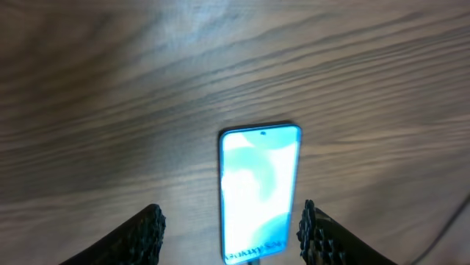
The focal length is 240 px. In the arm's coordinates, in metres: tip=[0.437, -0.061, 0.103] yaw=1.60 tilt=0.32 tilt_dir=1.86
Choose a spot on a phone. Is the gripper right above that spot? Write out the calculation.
Phone: at (258, 149)
Where the gripper would land: (192, 127)
Error right in the image ~ 0.055 m
Error up in the image ~ -0.024 m
Image right, in the arm's axes = (cos(yaw), sin(yaw)) = (cos(1.60), sin(1.60)) = (-0.029, 1.000)
Image up, in the arm's axes = (-sin(yaw), cos(yaw)) = (-1.000, -0.029)
Move = error right * image right + error up * image up = 0.055 * (-0.029, 1.000) + (-0.024) * (-1.000, -0.029) = (0.022, 0.056) m
New position = tip + move = (0.437, -0.061) + (0.022, 0.056) = (0.459, -0.005) m
Distance to move = sqrt(0.022**2 + 0.056**2) = 0.060 m
Lined up (within 0.02 m)? 0.060 >= 0.02, so no
